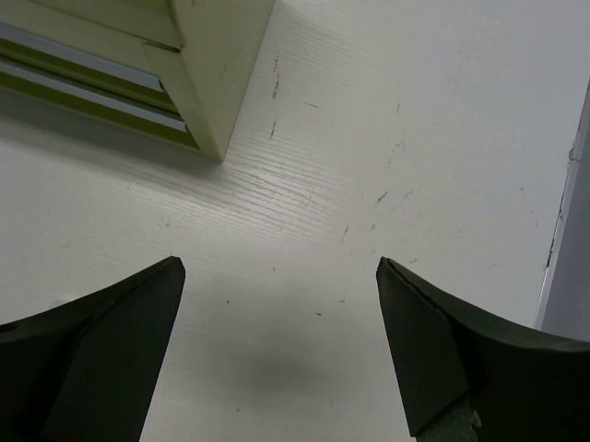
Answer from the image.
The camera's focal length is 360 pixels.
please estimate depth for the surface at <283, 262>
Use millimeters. Approx. 292 mm.
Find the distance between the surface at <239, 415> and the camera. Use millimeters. Approx. 284 mm.
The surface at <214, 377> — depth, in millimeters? Approx. 283 mm.
